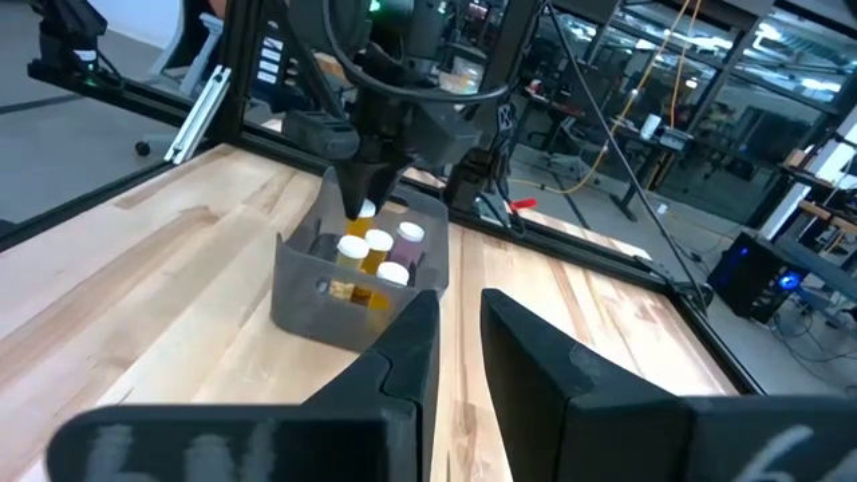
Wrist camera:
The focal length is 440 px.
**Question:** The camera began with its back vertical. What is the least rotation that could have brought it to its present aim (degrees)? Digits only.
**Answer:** 27

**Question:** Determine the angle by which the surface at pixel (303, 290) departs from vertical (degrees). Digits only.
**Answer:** 2

